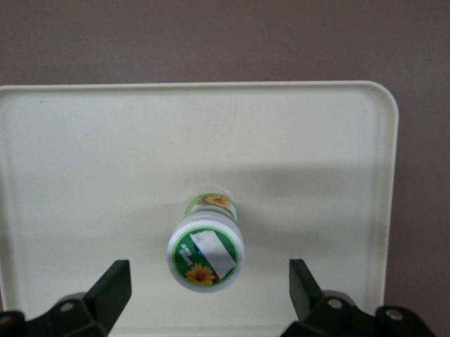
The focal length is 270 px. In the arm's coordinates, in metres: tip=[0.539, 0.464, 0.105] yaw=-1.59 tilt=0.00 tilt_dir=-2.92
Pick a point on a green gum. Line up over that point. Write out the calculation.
Green gum: at (207, 251)
Spot straight below the gripper: (214, 241)
Gap right in the image ≈ -0.005 m
Gap up in the image ≈ -0.007 m
Image right, in the arm's axes = (cos(yaw), sin(yaw)) = (cos(-1.59), sin(-1.59)) = (-0.019, -1.000)
Image up, in the arm's axes = (-sin(yaw), cos(yaw)) = (1.000, -0.019)
Move = gap right × image right + gap up × image up = -0.005 × (-0.019, -1.000) + (-0.007) × (1.000, -0.019) = (-0.007, 0.005) m
Target = tip + move = (0.539, 0.464) + (-0.007, 0.005) = (0.532, 0.469) m
Distance to move = √((-0.007)² + 0.005²) = 0.009 m
Already lined up (within 0.02 m)? 0.009 < 0.02, so yes
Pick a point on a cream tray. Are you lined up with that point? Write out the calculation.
Cream tray: at (84, 154)
Spot straight below the gripper: (214, 241)
Gap right in the image ≈ -0.128 m
Gap up in the image ≈ 0.056 m
Image right, in the arm's axes = (cos(yaw), sin(yaw)) = (cos(-1.59), sin(-1.59)) = (-0.019, -1.000)
Image up, in the arm's axes = (-sin(yaw), cos(yaw)) = (1.000, -0.019)
Move = gap right × image right + gap up × image up = -0.128 × (-0.019, -1.000) + 0.056 × (1.000, -0.019) = (0.058, 0.127) m
Target = tip + move = (0.539, 0.464) + (0.058, 0.127) = (0.597, 0.591) m
Distance to move = √(0.058² + 0.127²) = 0.140 m
Lined up (within 0.02 m)? 0.140 ≥ 0.02, so no
